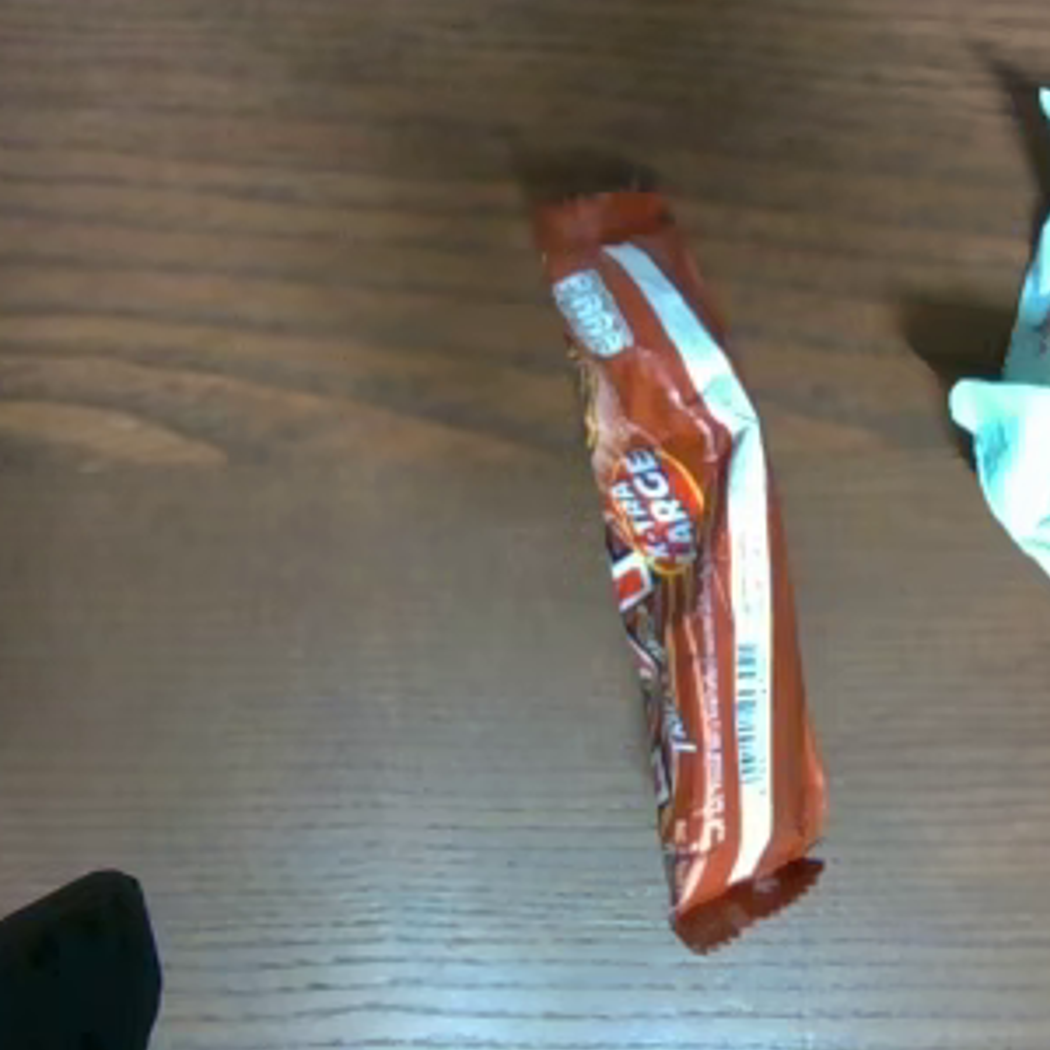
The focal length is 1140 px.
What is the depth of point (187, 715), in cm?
27.0
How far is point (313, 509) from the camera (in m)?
0.274
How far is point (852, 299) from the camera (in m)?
0.288
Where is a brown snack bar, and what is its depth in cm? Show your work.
Position in the image: (680, 460)
Endpoints: (621, 194), (765, 914)
Span in pixels = sqrt((765 - 621)^2 + (914 - 194)^2) = 734 px
Physical span ≈ 16.7 cm
Depth = focal length * physical span / span in pixels = 1140 * 16.7 / 734 = 25.9 cm
